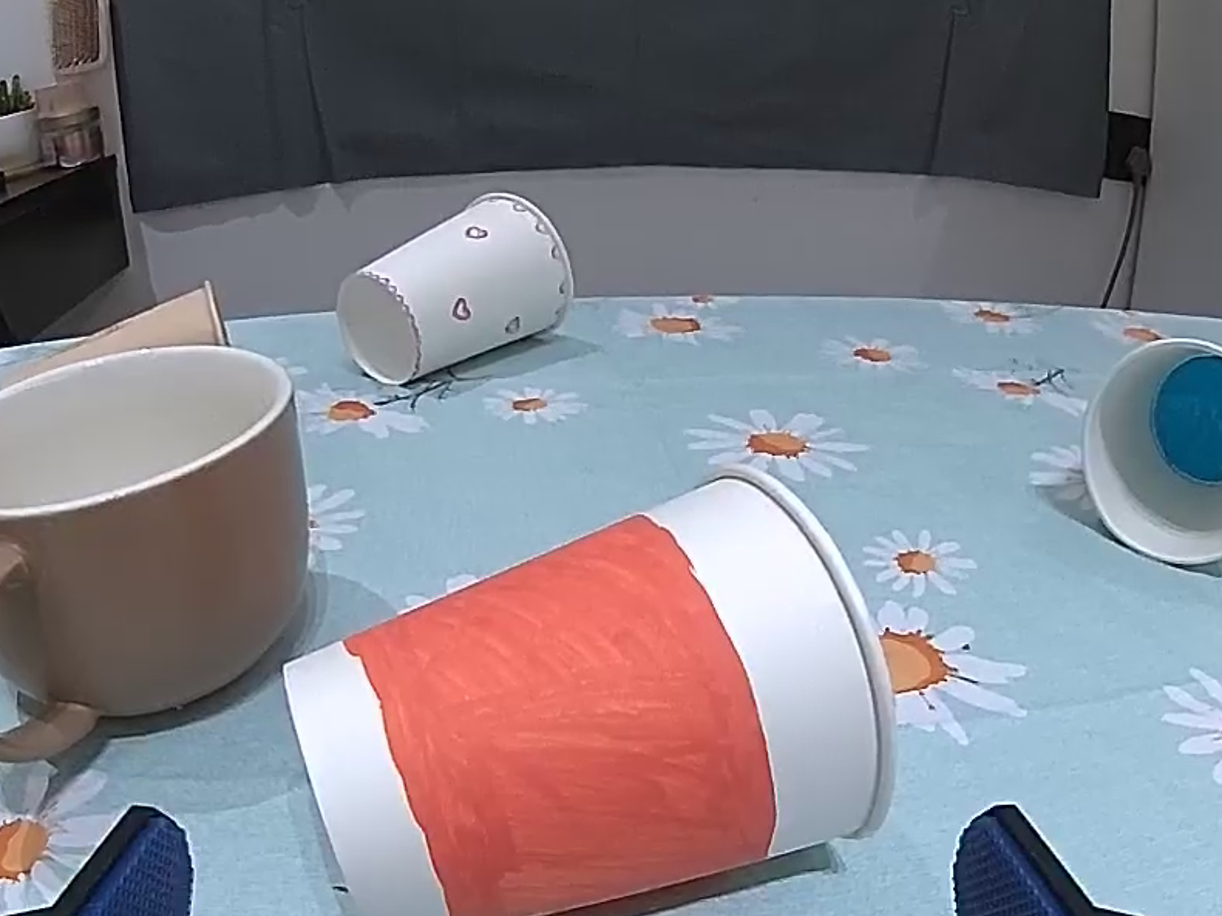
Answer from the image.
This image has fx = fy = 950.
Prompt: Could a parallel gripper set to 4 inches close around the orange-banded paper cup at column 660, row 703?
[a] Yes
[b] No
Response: a

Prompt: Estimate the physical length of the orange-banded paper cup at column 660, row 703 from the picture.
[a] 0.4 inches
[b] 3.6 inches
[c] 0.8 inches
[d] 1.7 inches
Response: b

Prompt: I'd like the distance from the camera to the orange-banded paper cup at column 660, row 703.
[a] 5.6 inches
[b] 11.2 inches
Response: a

